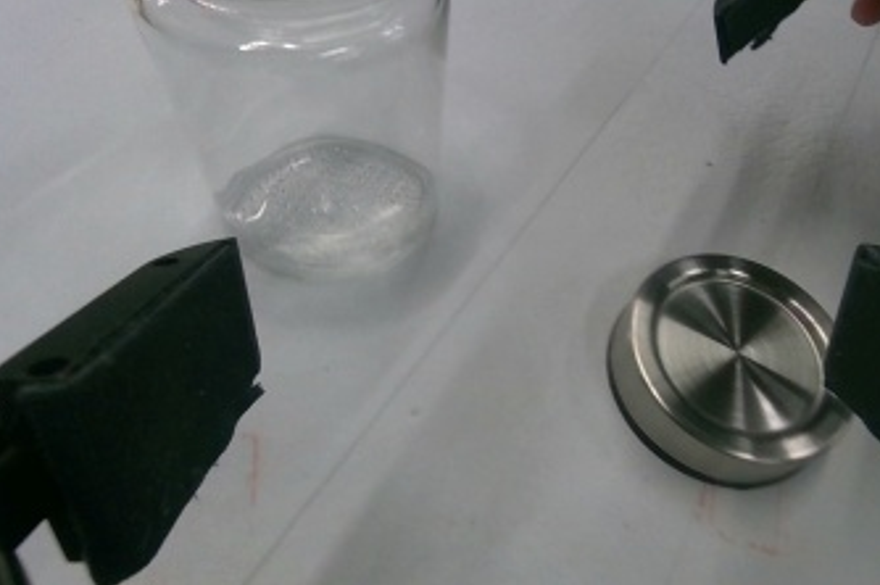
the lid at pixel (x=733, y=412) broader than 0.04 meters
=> Yes
